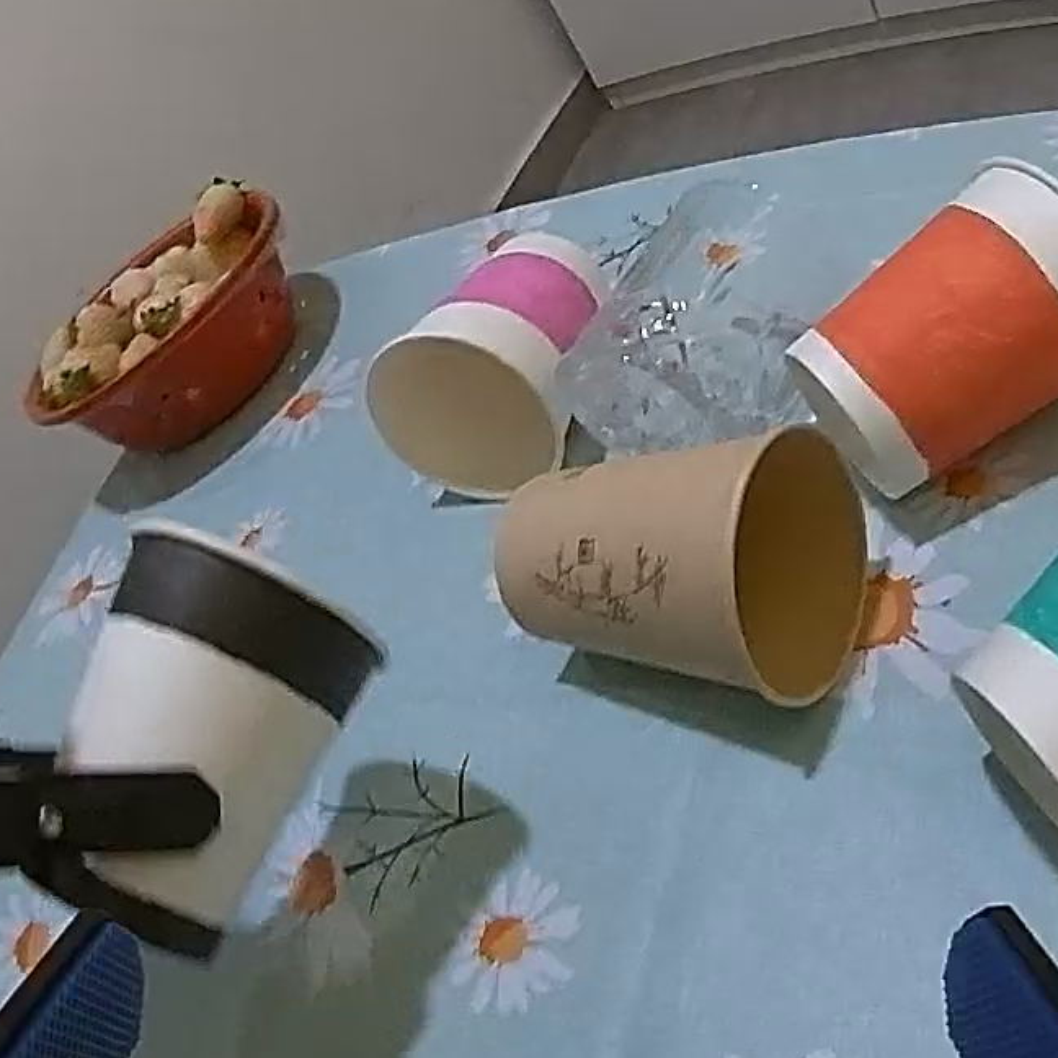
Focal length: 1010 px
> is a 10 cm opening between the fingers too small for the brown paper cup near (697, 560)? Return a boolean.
false
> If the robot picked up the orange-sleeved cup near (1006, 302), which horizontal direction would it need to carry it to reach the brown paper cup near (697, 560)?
left
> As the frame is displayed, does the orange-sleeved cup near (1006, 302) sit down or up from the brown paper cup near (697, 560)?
up
